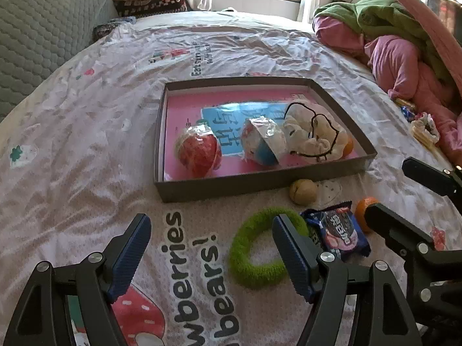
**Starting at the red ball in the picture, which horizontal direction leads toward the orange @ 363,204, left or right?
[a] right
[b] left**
[a]

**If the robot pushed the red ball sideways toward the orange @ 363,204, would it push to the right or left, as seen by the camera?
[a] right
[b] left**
[a]

